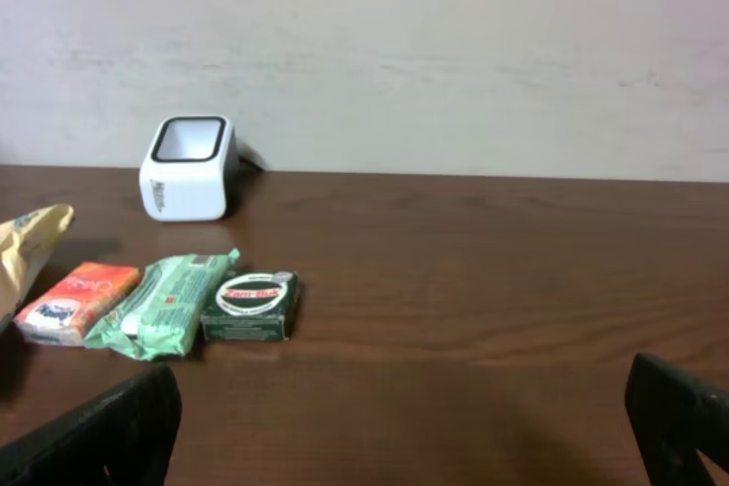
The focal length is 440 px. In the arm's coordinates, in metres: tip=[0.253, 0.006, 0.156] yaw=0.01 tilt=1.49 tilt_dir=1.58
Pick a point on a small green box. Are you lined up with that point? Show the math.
Small green box: at (247, 312)
Where the gripper would land if it went straight down: below the image
Offset right in the image ≈ -0.110 m
Offset up in the image ≈ 0.190 m
Image right, in the arm's axes = (cos(yaw), sin(yaw)) = (cos(0.01), sin(0.01)) = (1.000, 0.010)
Image up, in the arm's axes = (-sin(yaw), cos(yaw)) = (-0.010, 1.000)
Move = offset right × image right + offset up × image up = -0.110 × (1.000, 0.010) + 0.190 × (-0.010, 1.000) = (-0.112, 0.189) m
Target = tip + move = (0.253, 0.006) + (-0.112, 0.189) = (0.141, 0.195) m
Length of the move = √((-0.112)² + 0.189²) = 0.220 m
Lined up (within 0.02 m)? 0.220 ≥ 0.02, so no
